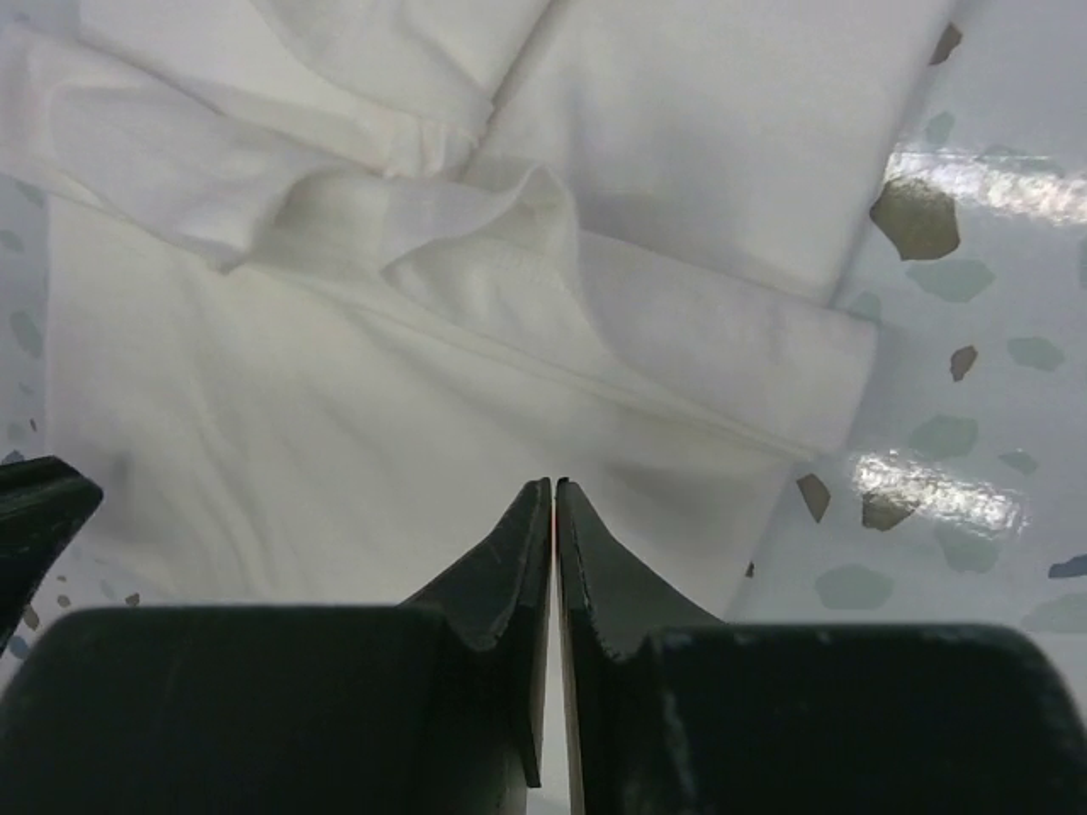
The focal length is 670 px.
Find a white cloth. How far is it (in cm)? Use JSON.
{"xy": [719, 131], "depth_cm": 15.9}
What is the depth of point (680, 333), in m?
0.152
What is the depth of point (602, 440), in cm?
17.9
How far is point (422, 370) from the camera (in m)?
0.187
